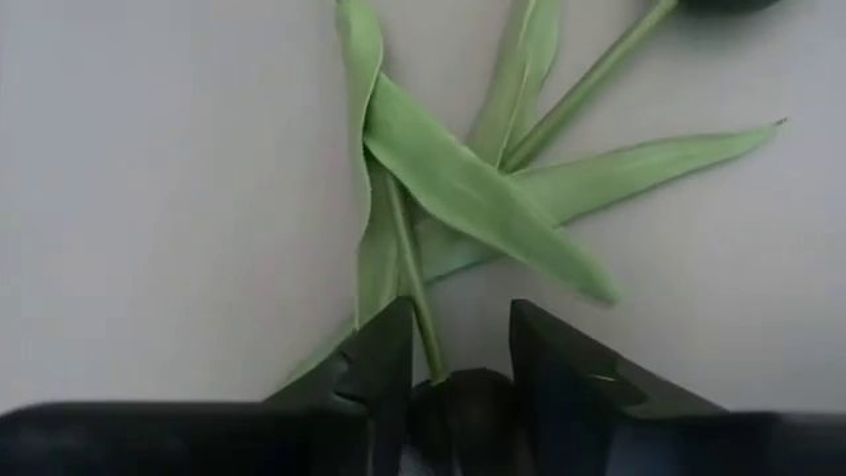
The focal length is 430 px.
Getting the TCP in line with the thin green-leaved flower stem at (424, 316) takes 11 mm left and 1 mm down.
